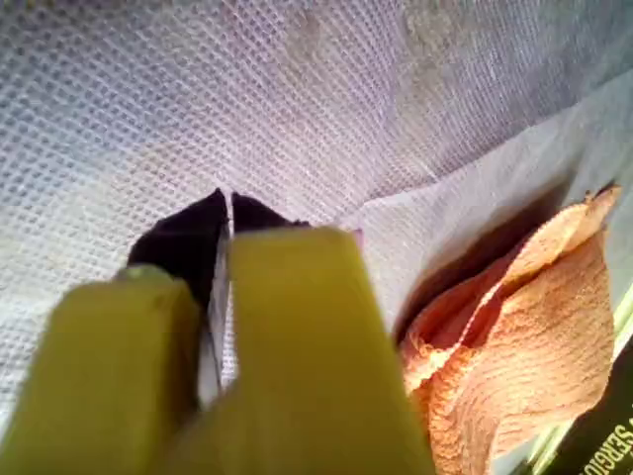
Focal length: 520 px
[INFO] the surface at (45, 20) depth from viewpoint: 2.5 inches
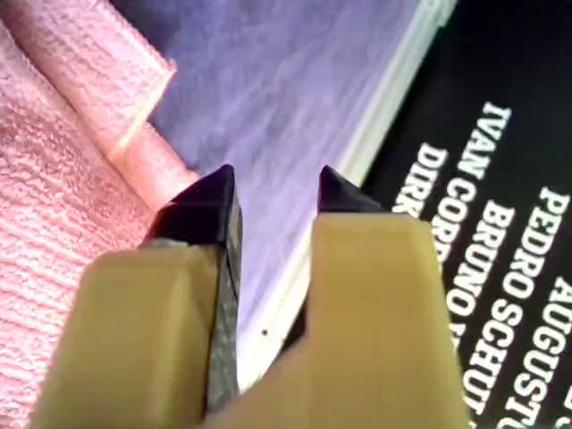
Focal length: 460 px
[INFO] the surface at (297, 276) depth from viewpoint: 16.7 inches
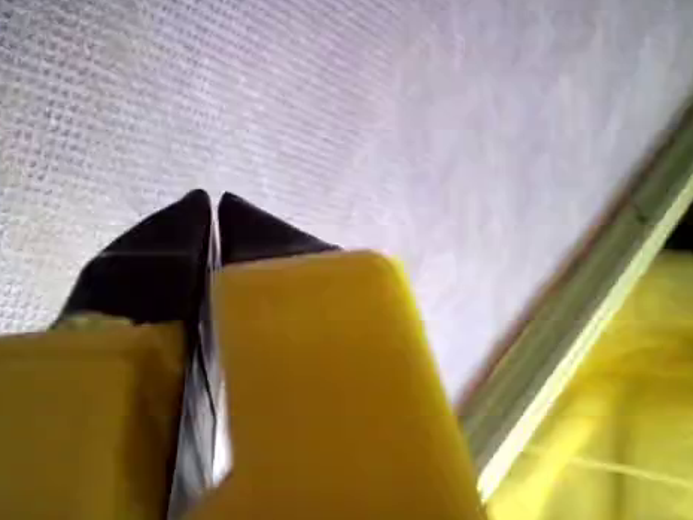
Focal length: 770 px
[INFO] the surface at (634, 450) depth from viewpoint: 15.9 inches
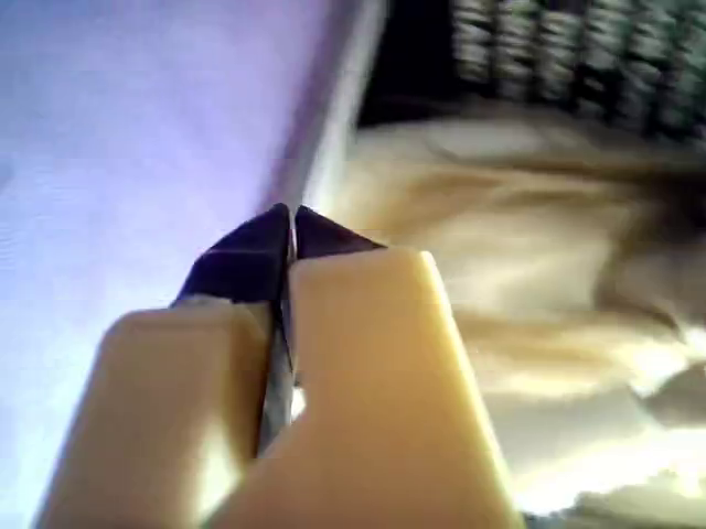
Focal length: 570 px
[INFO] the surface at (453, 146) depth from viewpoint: 23.4 inches
